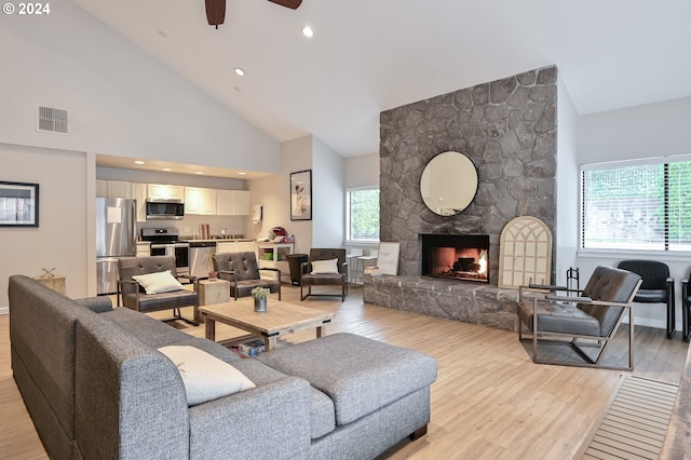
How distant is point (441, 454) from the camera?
2135 millimetres

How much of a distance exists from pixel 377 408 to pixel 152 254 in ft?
21.9

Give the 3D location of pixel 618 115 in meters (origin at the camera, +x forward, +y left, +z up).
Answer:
(5.01, -3.53, 1.49)

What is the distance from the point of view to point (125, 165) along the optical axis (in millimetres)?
7395

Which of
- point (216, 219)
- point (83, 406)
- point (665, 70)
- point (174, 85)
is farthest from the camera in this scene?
point (216, 219)

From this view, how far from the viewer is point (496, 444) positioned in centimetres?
222

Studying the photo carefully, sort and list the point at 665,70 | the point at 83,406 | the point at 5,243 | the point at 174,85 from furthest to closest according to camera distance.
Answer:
the point at 174,85, the point at 5,243, the point at 665,70, the point at 83,406

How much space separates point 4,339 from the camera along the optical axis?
168 inches

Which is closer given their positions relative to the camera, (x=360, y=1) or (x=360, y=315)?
(x=360, y=1)

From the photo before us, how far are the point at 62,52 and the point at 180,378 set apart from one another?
6630mm

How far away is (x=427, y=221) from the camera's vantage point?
19.0 ft

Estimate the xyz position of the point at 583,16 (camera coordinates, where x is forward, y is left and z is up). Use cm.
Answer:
(373, -230, 206)

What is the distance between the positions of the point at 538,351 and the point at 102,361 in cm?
383

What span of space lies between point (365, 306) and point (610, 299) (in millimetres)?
3320

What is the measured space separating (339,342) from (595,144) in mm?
4730

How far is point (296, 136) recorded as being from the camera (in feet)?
26.3

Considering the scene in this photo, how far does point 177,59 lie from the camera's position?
659 cm

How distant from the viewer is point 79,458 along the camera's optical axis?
5.20 feet

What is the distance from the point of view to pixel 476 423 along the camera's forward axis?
2.45 metres

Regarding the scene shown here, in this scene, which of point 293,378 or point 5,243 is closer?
point 293,378

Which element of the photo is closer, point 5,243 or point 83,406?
point 83,406

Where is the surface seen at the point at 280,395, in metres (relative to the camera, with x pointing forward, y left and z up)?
(1.59, 0.27, -0.68)

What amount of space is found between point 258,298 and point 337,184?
15.9ft
